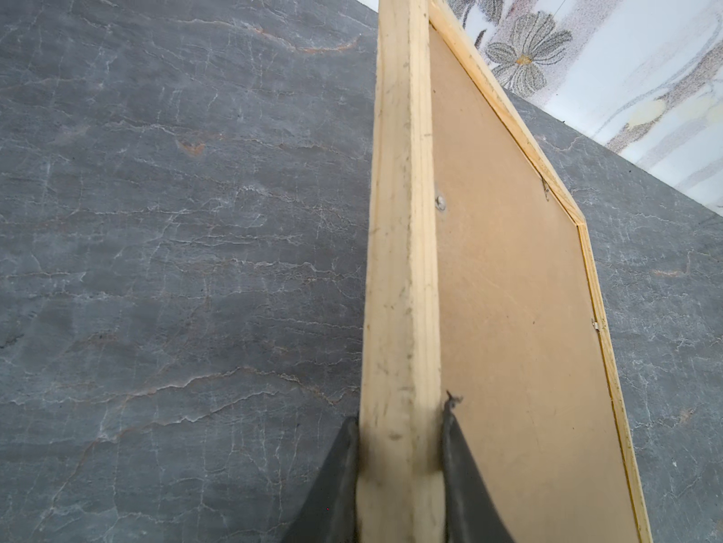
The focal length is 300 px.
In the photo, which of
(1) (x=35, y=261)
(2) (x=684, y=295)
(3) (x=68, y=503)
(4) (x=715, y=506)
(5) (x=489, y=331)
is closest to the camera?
(5) (x=489, y=331)

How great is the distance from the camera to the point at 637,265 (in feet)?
1.205

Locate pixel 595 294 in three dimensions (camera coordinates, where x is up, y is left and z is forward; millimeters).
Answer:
(-23, -247, 295)

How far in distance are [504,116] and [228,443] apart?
283 millimetres

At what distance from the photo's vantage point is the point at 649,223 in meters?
0.399

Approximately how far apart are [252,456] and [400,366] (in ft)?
0.593

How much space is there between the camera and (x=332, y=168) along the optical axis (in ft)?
0.970

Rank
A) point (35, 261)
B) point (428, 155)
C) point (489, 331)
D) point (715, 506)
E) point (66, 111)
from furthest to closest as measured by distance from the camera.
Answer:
point (715, 506) → point (66, 111) → point (35, 261) → point (489, 331) → point (428, 155)

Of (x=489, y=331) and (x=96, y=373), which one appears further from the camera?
(x=96, y=373)

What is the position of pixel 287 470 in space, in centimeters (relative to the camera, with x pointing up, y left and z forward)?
(-12.5, 4.7, 21.8)

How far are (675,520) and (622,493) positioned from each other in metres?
0.129

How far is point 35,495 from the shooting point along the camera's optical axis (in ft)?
0.638

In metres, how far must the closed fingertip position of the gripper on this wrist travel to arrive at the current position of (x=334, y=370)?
0.151

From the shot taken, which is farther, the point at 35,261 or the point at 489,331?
the point at 35,261

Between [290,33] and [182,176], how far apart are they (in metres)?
0.193

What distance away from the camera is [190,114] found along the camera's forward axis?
0.279 metres

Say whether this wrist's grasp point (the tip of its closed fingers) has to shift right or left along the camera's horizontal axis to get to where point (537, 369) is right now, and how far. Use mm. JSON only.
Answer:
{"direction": "right", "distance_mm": 89}

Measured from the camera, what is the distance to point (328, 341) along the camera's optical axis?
24.7 cm

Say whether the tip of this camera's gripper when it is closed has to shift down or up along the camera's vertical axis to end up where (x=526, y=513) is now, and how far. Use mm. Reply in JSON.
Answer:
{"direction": "down", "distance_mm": 52}

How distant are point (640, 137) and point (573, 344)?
1.423 ft

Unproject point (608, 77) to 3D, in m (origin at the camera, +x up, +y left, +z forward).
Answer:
(0.254, -0.345, 0.379)

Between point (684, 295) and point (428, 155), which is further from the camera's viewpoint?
point (684, 295)

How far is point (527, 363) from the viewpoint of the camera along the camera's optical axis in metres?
0.157

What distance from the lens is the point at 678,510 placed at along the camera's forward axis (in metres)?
0.280

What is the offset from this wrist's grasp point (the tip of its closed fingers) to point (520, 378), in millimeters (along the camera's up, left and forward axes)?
(-4, -70, 53)

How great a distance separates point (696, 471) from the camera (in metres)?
0.297

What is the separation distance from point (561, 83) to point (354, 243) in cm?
39.6
